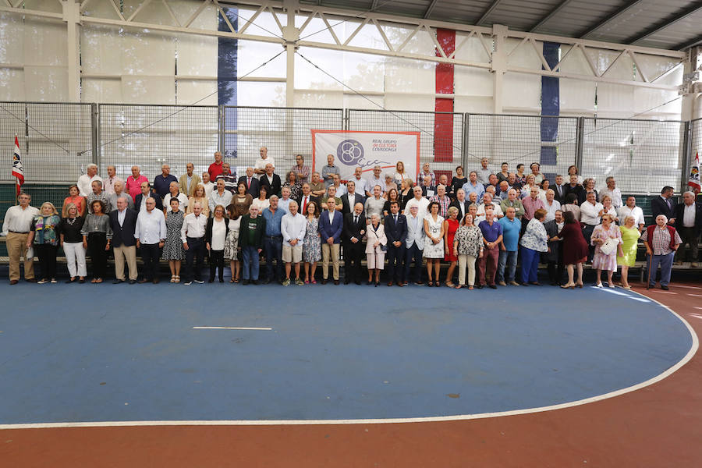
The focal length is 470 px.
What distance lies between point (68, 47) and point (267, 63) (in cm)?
595

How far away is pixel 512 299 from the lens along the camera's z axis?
27.7 ft

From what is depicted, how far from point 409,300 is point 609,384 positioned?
390cm

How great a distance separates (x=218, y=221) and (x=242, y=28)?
8079 mm

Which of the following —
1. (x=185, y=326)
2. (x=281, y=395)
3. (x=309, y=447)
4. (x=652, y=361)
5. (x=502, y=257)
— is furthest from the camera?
(x=502, y=257)

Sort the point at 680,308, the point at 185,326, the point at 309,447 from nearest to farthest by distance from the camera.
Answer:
1. the point at 309,447
2. the point at 185,326
3. the point at 680,308

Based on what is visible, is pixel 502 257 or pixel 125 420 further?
pixel 502 257

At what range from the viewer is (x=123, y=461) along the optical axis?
3.14 m

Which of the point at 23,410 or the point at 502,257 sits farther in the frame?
the point at 502,257

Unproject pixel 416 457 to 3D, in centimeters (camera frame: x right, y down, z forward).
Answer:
(46, 156, 325)

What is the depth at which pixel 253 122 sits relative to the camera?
13.0 meters

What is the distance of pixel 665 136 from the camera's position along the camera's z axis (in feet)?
46.4

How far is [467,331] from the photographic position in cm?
636

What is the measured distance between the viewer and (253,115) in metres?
13.5

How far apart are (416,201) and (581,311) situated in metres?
3.78

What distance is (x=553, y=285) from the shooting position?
1005 centimetres

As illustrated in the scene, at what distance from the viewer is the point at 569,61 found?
16656 millimetres

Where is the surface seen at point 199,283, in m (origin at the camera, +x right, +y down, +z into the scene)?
(-3.06, 1.00, 9.39)

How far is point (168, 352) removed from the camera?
5305mm

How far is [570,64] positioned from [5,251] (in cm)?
1815

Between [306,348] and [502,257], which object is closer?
[306,348]

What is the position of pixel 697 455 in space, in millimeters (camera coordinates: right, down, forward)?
(2488, 1593, 3342)

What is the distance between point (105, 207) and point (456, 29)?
40.7ft
